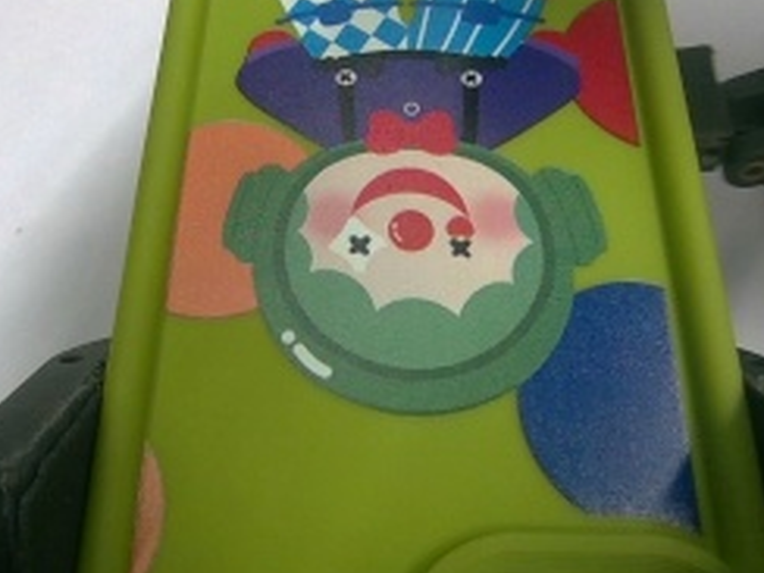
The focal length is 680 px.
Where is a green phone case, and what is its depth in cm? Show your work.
Position in the image: (414, 427)
Edge pixels: (117, 331), (731, 331)
Apparent size = 731 - 117 = 614 px
True size: about 6.8 cm
Depth = focal length * true size / apparent size = 680 * 6.8 / 614 = 7.5 cm
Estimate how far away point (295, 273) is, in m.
0.079
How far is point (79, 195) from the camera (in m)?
0.182
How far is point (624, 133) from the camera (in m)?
0.085
